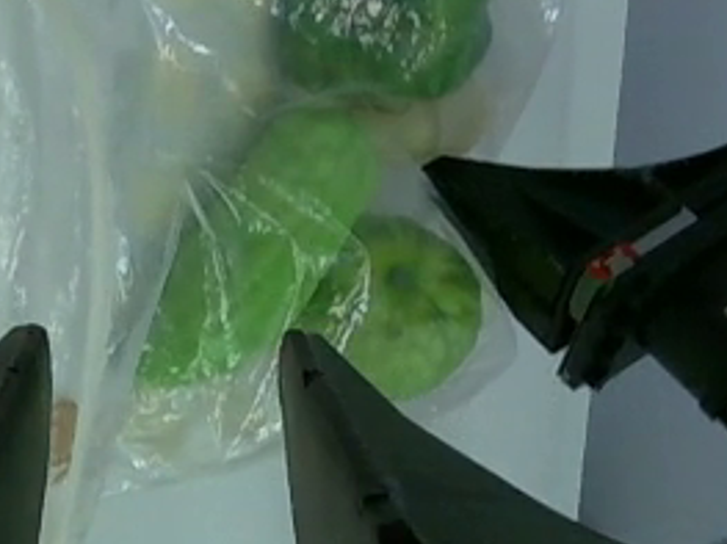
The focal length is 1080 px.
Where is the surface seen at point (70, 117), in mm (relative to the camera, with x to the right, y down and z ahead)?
(-95, -50, 339)

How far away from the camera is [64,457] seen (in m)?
0.361

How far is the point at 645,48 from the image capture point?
0.771m

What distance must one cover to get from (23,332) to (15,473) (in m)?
0.037

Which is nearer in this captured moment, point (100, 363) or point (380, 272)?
point (100, 363)

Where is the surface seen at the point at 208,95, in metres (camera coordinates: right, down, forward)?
(-0.057, -0.065, 0.391)

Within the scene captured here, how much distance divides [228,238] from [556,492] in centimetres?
40.1

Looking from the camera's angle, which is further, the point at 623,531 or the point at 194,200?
the point at 623,531

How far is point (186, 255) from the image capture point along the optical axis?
0.381 meters

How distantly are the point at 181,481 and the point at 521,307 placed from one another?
0.146 metres

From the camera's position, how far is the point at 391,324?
1.362 feet

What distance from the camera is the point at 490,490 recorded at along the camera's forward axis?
96 millimetres

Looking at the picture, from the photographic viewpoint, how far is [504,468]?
2.125 ft

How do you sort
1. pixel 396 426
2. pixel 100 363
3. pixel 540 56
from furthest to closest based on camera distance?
1. pixel 540 56
2. pixel 100 363
3. pixel 396 426

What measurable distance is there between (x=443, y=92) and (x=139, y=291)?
14.9cm

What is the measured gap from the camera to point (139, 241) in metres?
0.374

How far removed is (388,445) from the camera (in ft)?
0.341

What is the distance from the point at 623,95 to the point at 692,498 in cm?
28.5

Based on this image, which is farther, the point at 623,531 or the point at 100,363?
the point at 623,531

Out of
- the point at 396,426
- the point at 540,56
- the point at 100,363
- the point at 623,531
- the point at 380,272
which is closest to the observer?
the point at 396,426

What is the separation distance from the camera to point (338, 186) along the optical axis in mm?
404

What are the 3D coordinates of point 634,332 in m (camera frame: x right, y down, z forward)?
(0.095, 0.021, 0.405)

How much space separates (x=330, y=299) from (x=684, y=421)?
1.525ft
